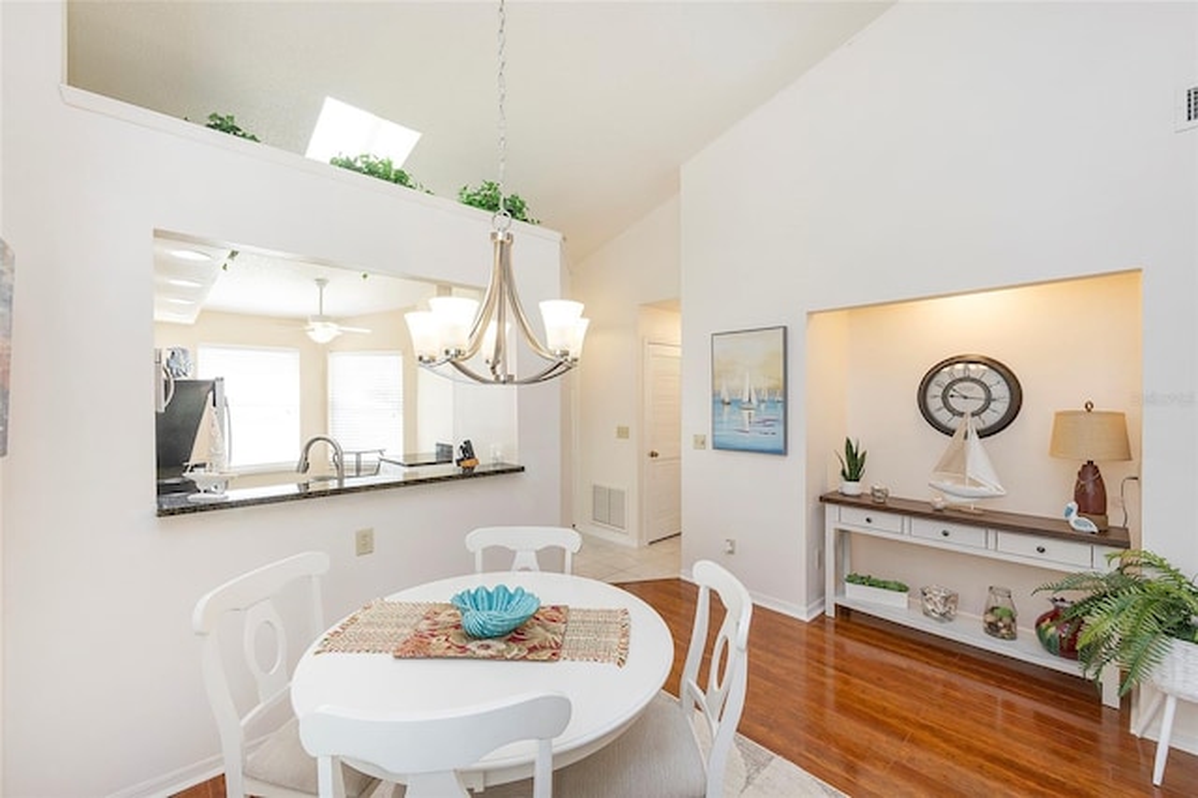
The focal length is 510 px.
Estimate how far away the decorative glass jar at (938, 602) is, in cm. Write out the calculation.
Endpoints: (920, 603), (957, 603)
Real size ≈ 22.3 cm
Size in pixels = 957 − 920 = 37 px
Depth = focal length × real size ÷ size in pixels = 510 × 22.3 ÷ 37 = 307.4 cm
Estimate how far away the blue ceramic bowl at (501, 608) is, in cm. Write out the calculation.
Endpoints: (455, 610), (541, 603)
Real size ≈ 25.3 cm
Size in pixels = √((541 − 455)² + (610 − 603)²) = 86 px
Depth = focal length × real size ÷ size in pixels = 510 × 25.3 ÷ 86 = 150.0 cm
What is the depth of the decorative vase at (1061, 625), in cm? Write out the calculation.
Endpoints: (1058, 597), (1058, 656)
Real size ≈ 29.8 cm
Size in pixels = 656 − 597 = 59 px
Depth = focal length × real size ÷ size in pixels = 510 × 29.8 ÷ 59 = 257.6 cm
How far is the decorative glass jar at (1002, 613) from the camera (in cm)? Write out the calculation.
Endpoints: (999, 586), (999, 639)
Real size ≈ 29.2 cm
Size in pixels = 639 − 586 = 53 px
Depth = focal length × real size ÷ size in pixels = 510 × 29.2 ÷ 53 = 281.0 cm
